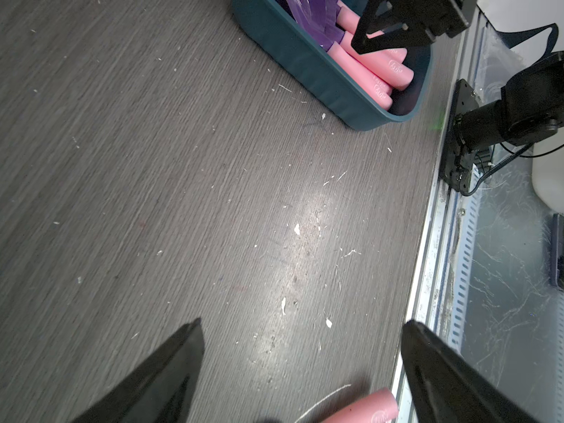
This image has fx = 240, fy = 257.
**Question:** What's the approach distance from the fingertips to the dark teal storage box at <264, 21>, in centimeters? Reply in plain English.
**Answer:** The axial distance from the jaws to the dark teal storage box at <264, 21> is 21 centimeters.

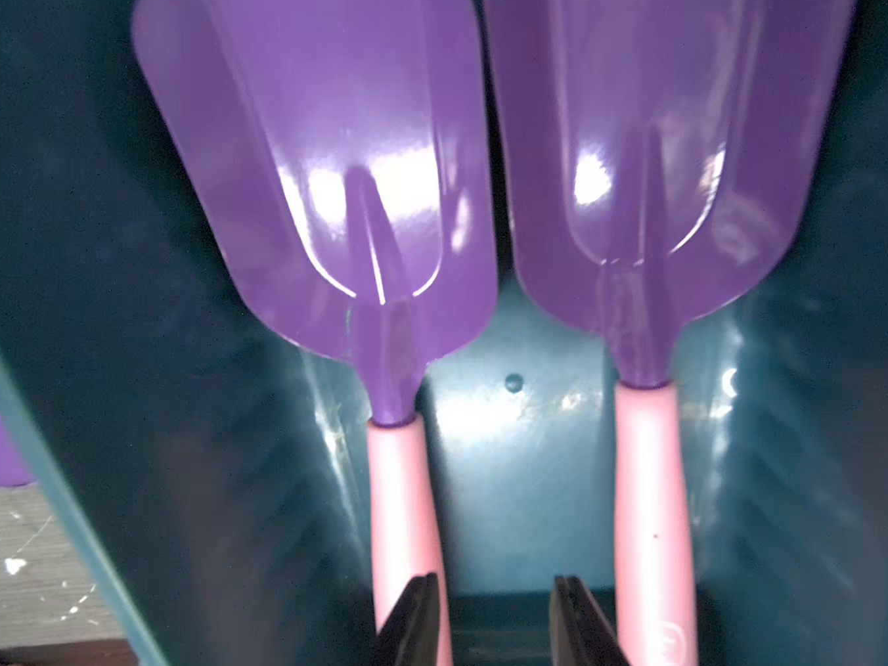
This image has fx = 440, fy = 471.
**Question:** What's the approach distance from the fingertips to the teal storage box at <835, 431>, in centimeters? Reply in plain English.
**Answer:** The axial distance from the jaws to the teal storage box at <835, 431> is 3 centimeters.

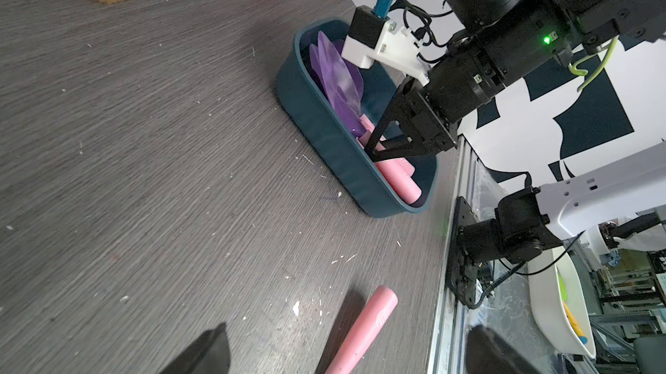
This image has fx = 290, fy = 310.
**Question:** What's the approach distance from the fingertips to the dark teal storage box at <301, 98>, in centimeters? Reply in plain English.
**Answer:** The axial distance from the jaws to the dark teal storage box at <301, 98> is 25 centimeters.

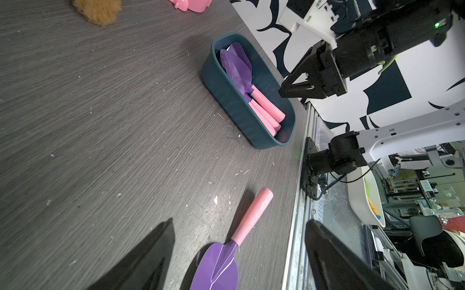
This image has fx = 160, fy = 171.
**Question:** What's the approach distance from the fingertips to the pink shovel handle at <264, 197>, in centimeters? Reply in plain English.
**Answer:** The axial distance from the jaws to the pink shovel handle at <264, 197> is 15 centimeters.

